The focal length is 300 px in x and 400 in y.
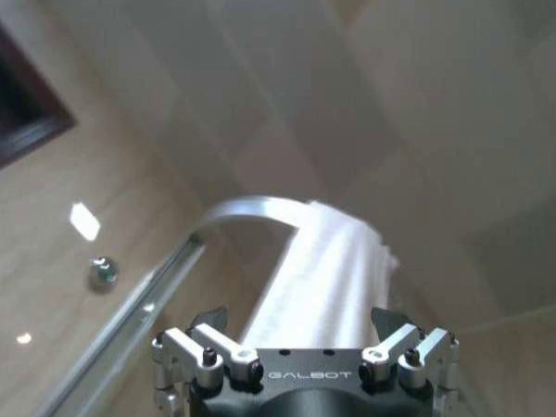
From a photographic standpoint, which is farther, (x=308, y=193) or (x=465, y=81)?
(x=308, y=193)

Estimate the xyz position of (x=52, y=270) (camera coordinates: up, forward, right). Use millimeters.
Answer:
(-152, 987, -737)

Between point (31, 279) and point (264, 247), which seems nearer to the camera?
point (31, 279)

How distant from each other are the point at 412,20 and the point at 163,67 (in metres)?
0.849

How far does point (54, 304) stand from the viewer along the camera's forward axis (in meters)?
0.959

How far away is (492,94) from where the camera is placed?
722 mm

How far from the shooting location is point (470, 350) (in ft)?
3.319

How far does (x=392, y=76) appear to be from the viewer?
2.633 feet

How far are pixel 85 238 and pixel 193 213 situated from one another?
420 millimetres

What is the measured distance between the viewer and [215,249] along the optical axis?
1.368 m

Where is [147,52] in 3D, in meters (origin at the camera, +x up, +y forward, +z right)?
(0.432, 1.125, -0.482)

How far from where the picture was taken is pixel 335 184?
102.9 cm

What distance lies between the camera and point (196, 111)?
3.779 ft

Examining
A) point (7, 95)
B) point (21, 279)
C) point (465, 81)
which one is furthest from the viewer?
point (7, 95)

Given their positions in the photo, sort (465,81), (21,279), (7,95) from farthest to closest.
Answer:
1. (7,95)
2. (21,279)
3. (465,81)

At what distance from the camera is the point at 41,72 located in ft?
3.881

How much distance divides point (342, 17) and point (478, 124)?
16.12 inches

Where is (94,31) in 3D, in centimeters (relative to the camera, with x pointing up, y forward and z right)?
(51.9, 119.2, -71.9)

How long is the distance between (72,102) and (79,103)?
0.026m

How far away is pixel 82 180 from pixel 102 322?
411 mm

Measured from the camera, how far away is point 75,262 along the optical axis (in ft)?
3.390

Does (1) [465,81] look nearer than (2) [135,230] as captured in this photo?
Yes

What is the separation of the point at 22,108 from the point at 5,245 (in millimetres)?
391
